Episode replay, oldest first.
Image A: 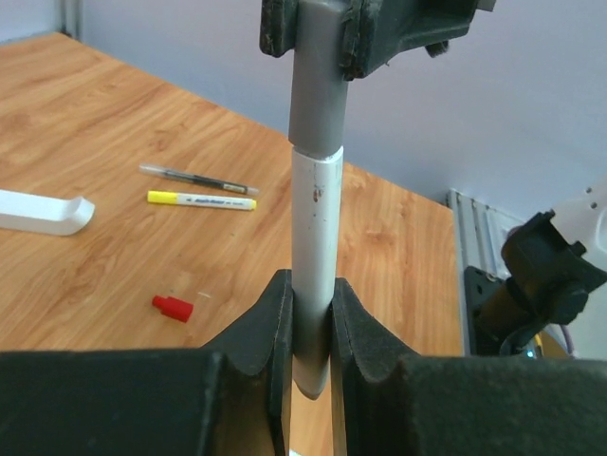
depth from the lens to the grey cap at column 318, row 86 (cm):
8
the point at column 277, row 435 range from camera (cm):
7
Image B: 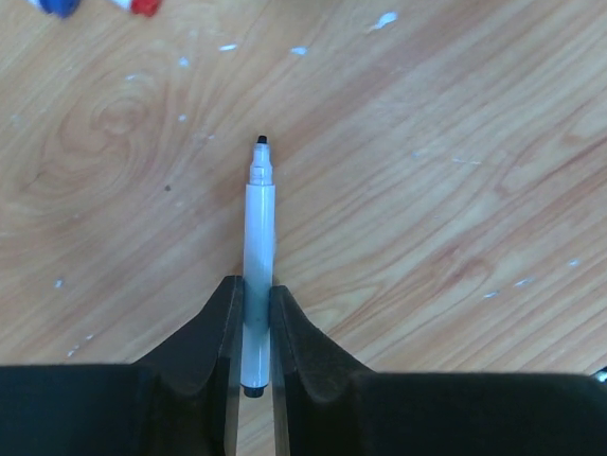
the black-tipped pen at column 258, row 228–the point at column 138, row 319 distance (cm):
5
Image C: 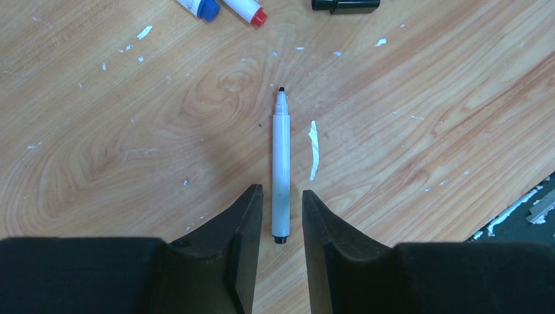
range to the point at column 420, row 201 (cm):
17
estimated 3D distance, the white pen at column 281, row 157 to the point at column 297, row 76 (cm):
4
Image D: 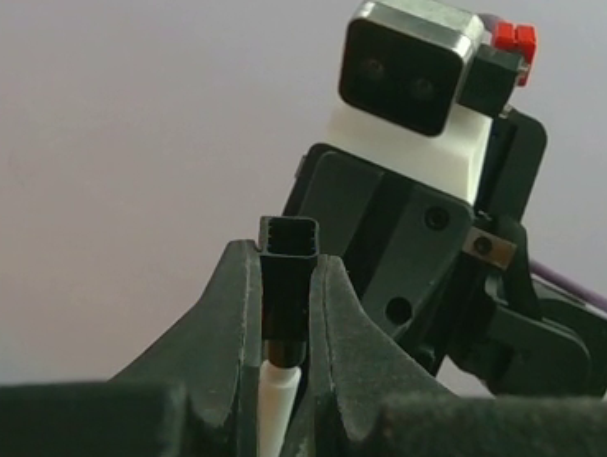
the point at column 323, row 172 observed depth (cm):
23
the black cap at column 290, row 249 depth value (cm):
14
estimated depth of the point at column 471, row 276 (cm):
25
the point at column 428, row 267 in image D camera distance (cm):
22
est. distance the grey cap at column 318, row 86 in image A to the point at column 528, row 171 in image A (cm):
70
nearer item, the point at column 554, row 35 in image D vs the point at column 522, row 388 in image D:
point at column 522, row 388 in image D
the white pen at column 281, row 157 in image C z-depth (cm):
15
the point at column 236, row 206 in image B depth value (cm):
15
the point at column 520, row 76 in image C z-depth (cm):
17
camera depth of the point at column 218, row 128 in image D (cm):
72
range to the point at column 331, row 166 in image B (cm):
14
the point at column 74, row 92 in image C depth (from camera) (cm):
14
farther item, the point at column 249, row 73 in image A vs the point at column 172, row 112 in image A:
point at column 249, row 73 in image A
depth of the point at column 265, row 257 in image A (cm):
45
